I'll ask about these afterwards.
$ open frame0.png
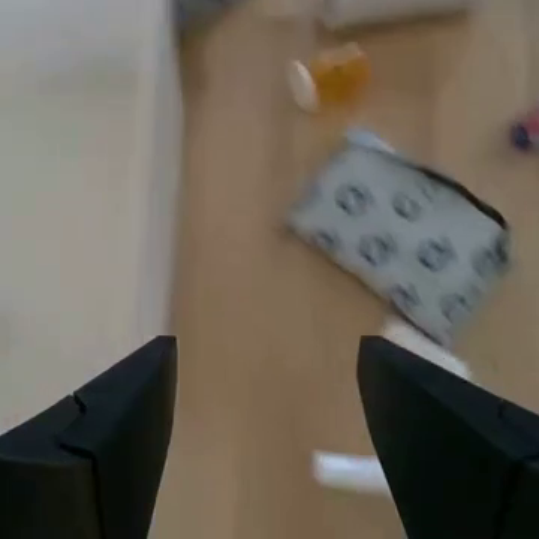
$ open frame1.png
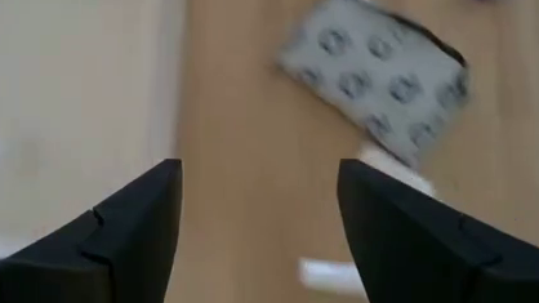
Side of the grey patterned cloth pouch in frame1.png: right.
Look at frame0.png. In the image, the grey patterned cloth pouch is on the right.
